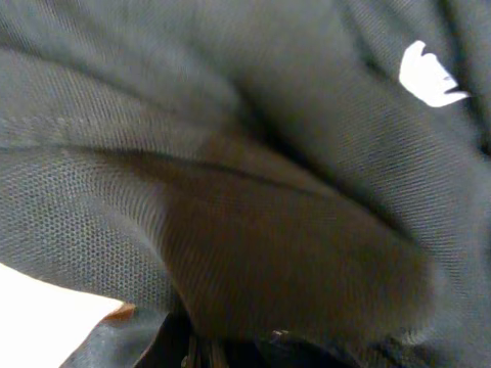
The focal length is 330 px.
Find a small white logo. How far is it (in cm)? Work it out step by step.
Position in the image: (427, 80)
Endpoints: (404, 53), (448, 104)
Apparent size = sqrt((448 - 404)**2 + (104 - 53)**2) = 67 px
Physical size ~ 1.9 cm
Depth = focal length * physical size / apparent size = 330 * 1.9 / 67 = 9.4 cm
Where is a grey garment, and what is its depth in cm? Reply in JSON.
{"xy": [172, 151], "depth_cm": 9.0}
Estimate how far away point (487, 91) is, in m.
0.09
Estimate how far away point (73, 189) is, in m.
0.08
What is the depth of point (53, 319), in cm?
12.3
